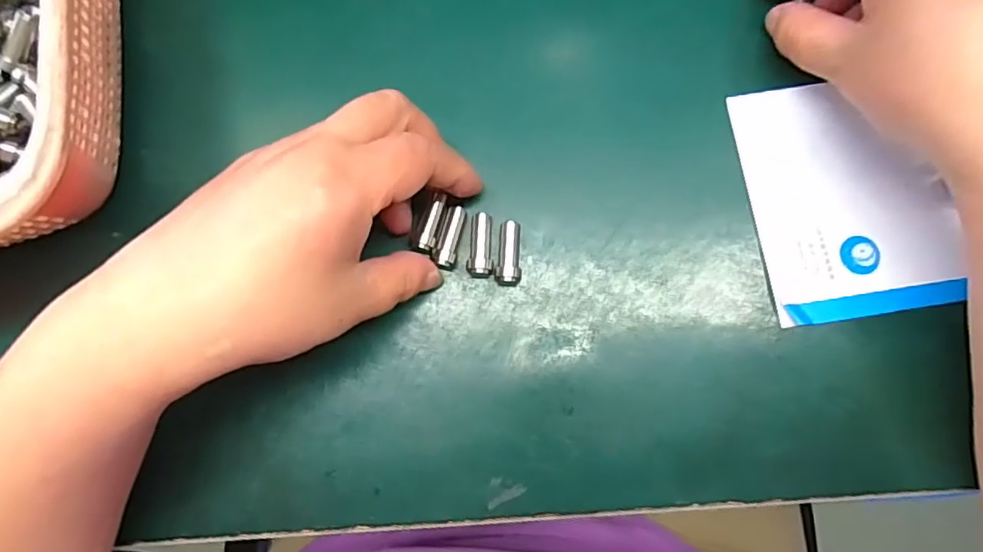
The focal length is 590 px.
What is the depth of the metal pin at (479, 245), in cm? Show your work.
Opposite edges: (480, 212), (480, 277)
Real span ≈ 2.8 cm
Span in the image = 277 - 212 = 65 px
Distance = focal length × real span / span in the image = 590 × 2.8 / 65 = 25.4 cm
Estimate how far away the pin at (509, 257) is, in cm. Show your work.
Opposite edges: (511, 219), (507, 286)
Real span ≈ 2.9 cm
Span in the image = √((511 - 507)² + (286 - 219)²) = 67 px
Distance = focal length × real span / span in the image = 590 × 2.9 / 67 = 25.5 cm
